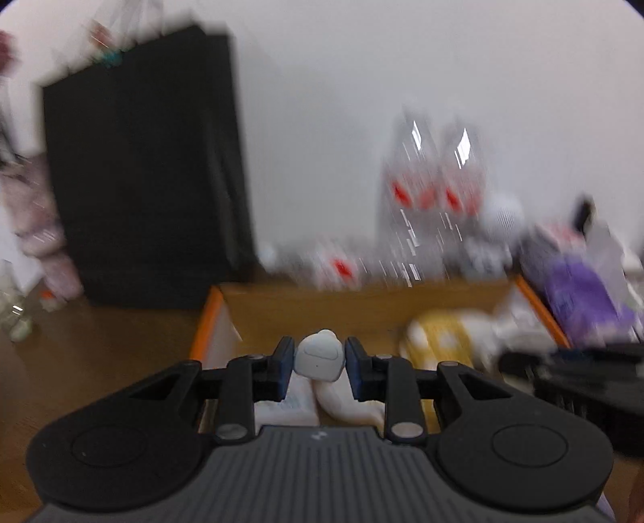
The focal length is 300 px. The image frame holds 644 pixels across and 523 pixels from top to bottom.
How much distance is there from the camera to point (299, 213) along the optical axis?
414 millimetres

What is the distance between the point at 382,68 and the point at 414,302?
0.276 meters

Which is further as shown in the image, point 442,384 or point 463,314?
point 463,314

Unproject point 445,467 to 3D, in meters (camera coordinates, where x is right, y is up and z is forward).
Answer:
(0.024, -0.038, 0.045)

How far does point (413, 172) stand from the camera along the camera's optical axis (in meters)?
0.324

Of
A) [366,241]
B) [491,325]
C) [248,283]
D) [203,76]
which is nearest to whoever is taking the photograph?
[203,76]

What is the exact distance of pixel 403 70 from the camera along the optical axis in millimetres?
297

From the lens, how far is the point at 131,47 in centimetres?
18.5

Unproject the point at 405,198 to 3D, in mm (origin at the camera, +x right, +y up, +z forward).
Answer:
(101, 85, 340)

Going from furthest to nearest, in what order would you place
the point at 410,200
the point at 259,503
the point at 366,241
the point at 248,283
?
the point at 366,241 > the point at 248,283 > the point at 410,200 > the point at 259,503

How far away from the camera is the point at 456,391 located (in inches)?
2.91

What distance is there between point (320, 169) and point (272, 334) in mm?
217

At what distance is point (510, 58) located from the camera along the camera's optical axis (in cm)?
26.7

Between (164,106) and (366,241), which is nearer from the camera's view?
(164,106)

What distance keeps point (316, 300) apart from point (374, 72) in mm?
276

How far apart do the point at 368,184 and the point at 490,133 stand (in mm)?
193

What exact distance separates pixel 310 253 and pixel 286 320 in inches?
3.62

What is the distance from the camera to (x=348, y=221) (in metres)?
0.421

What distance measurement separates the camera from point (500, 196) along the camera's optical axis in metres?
0.348

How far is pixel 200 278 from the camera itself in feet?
1.068

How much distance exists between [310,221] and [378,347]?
0.204m

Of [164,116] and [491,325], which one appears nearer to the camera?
[164,116]

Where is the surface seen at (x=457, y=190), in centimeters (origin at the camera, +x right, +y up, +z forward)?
(16.6, 9.6, 32.9)
